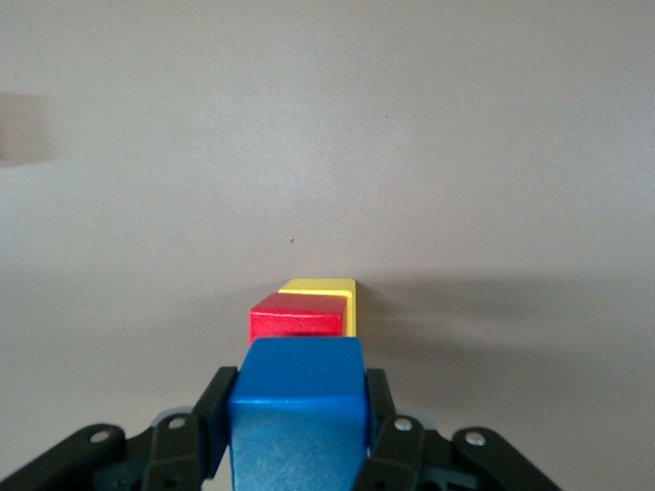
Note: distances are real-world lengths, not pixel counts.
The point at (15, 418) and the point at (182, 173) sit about ten inches from each other.
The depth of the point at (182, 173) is twelve inches.
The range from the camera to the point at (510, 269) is eleven inches.
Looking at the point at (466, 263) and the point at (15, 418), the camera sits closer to the point at (466, 263).
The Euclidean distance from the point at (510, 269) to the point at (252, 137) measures eight inches.
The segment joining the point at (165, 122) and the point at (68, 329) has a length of seven inches.
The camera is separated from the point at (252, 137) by twelve inches.
